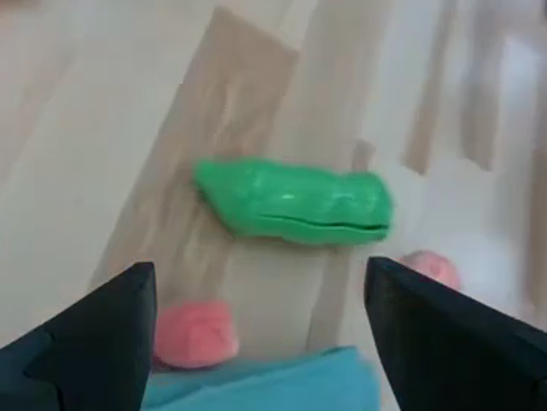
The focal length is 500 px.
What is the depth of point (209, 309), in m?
0.174
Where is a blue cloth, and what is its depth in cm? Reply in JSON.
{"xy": [278, 407], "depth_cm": 17.6}
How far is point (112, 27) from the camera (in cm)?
21.1
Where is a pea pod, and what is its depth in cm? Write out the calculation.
Position in the image: (296, 202)
Opposite edges: (199, 191), (393, 214)
Size in the image = √((393 - 199)² + (214 - 191)²) = 195 px
Actual size ≈ 8.3 cm
Depth = focal length × actual size / size in the image = 500 × 8.3 / 195 = 21.3 cm
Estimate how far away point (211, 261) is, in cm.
20.0
